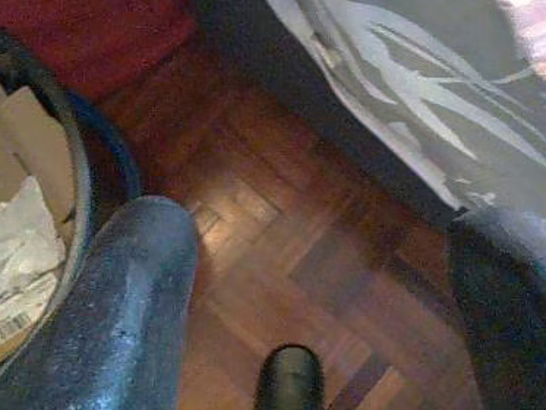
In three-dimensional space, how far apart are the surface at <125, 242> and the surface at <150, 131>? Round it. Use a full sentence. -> The actual distance between the surface at <125, 242> and the surface at <150, 131> is close to 64 centimetres.
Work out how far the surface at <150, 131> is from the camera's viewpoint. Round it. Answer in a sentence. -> The camera's distance to the surface at <150, 131> comes out to 70 centimetres.
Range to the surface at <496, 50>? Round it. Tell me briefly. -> The surface at <496, 50> is at a depth of 31 centimetres.
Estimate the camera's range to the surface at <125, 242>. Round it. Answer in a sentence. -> The camera's distance to the surface at <125, 242> comes out to 8 centimetres.
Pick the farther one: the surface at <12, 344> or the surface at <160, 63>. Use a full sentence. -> Comparing how far the surface at <12, 344> and the surface at <160, 63> are from the camera, the farther is the surface at <160, 63>.
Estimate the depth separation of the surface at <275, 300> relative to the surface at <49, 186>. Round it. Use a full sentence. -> The distance from the camera to the surface at <275, 300> exceeds that to the surface at <49, 186> by 16 centimetres.
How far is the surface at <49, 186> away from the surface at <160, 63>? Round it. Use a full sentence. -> From the surface at <49, 186> to the surface at <160, 63> it is 26 centimetres.
